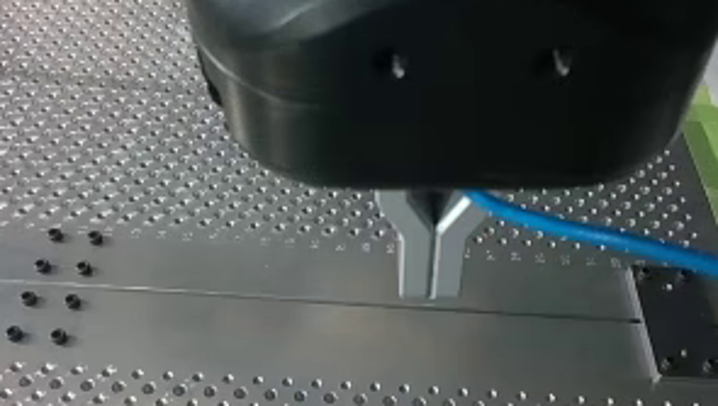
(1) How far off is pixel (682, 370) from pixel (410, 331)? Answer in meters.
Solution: 0.194
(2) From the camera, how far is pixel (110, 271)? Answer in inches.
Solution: 21.8
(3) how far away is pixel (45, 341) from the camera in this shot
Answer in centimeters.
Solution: 50.9
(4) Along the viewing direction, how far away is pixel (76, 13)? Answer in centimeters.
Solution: 77.7
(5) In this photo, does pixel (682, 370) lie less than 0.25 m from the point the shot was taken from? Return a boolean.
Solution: false
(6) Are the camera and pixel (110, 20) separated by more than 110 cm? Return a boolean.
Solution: false
